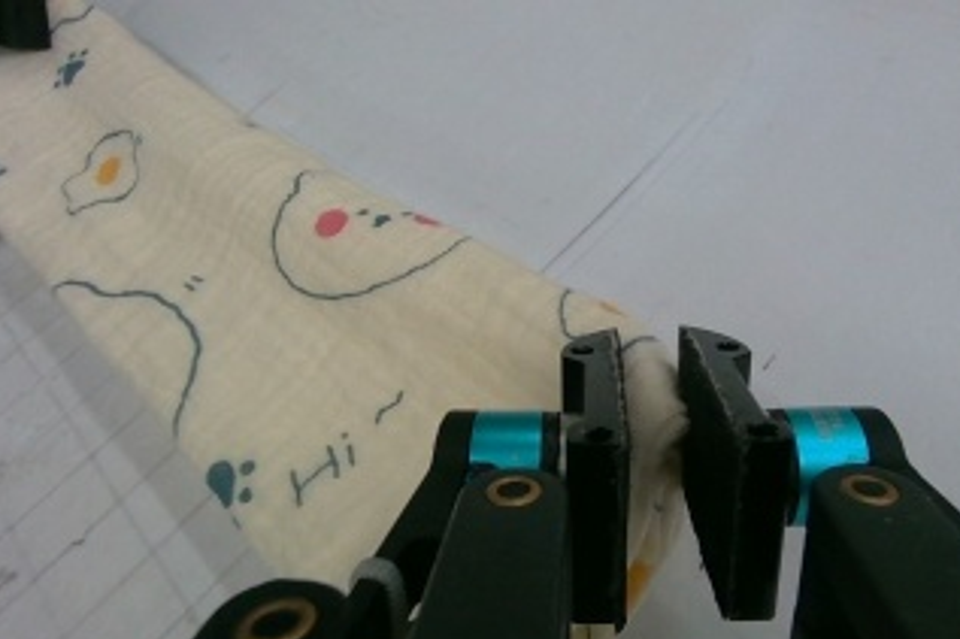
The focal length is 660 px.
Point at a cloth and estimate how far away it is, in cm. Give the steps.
Location: (307, 319)
Edge pixels: (203, 486), (372, 192)
Size in pixels = sqrt((372 - 203)^2 + (486 - 192)^2) = 339 px
Physical size ≈ 7.6 cm
Distance = focal length * physical size / size in pixels = 660 * 7.6 / 339 = 14.8 cm
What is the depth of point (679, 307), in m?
0.152
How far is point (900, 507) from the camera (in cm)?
6.5
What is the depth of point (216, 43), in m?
0.261
